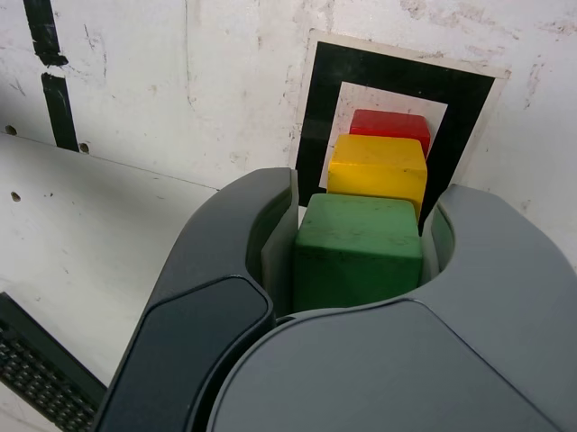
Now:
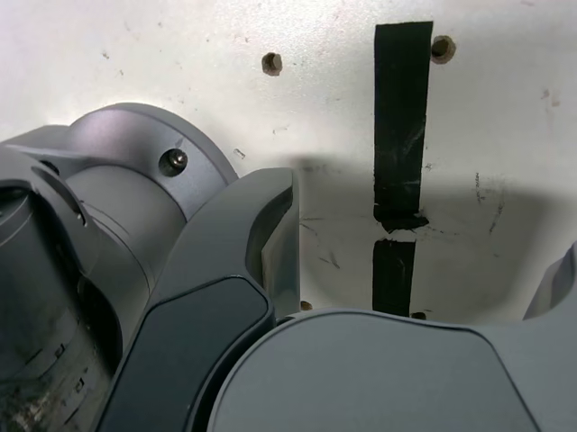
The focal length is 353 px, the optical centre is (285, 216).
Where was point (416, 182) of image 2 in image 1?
[52, 25]
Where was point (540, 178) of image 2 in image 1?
[118, 35]
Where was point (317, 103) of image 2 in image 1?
out of view
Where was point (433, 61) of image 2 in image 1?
out of view
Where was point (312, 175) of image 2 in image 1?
out of view
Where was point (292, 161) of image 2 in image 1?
out of view
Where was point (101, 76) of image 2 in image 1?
out of view
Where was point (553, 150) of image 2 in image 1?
[119, 14]
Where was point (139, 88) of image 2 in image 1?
out of view
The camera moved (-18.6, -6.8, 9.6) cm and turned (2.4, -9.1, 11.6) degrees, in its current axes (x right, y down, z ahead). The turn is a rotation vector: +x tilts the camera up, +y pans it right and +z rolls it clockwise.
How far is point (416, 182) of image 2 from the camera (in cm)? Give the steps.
Same point in image 1: (52, 25)
Lens distortion: small
Without the rotation = (52, 25) rotated by (-2.4, 9.1, -11.6) degrees = (101, 99)
Parallax in x = 101 - 416 = -315 px
Pixels from centre = 101 - 285 = -184 px
Depth = (focal length · move right - pixels from centre · move ahead) / parallax = (353 · (-18.6) - (-184) · 9.6) / (-315) = (-6565.8 - (-1766.4)) / (-315) = -4799.4 / (-315) = 15.2 cm
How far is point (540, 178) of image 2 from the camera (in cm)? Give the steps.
Same point in image 1: (118, 35)
Lens distortion: small
Without the rotation = (118, 35) rotated by (-2.4, 9.1, -11.6) degrees = (156, 93)
Parallax in x = 156 - 540 = -384 px
Pixels from centre = 156 - 285 = -129 px
Depth = (focal length · move right - pixels from centre · move ahead) / parallax = (353 · (-18.6) - (-129) · 9.6) / (-384) = (-6565.8 - (-1238.4)) / (-384) = -5327.4 / (-384) = 13.9 cm
